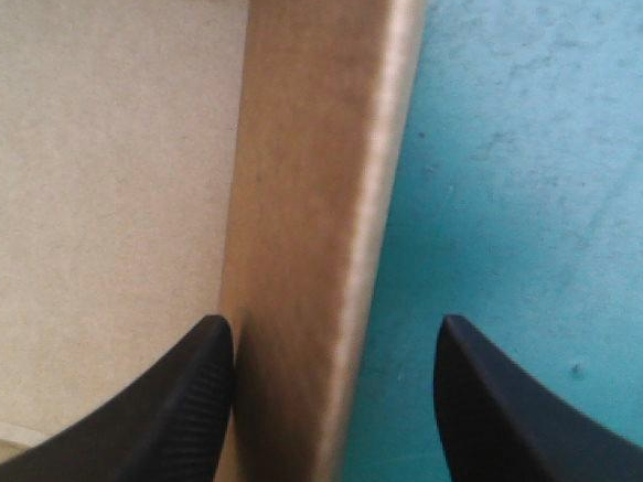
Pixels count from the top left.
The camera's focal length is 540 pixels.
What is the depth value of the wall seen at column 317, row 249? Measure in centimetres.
about 9.2 cm
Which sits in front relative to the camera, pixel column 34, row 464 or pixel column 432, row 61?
pixel column 34, row 464
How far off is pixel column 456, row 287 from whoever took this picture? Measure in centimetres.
about 17.0 cm
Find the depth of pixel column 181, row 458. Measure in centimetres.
about 8.8 cm
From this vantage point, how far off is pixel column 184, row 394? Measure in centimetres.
about 8.9 cm
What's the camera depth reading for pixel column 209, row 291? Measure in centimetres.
about 18.6 cm
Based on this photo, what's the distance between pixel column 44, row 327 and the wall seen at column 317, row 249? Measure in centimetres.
about 14.7 cm
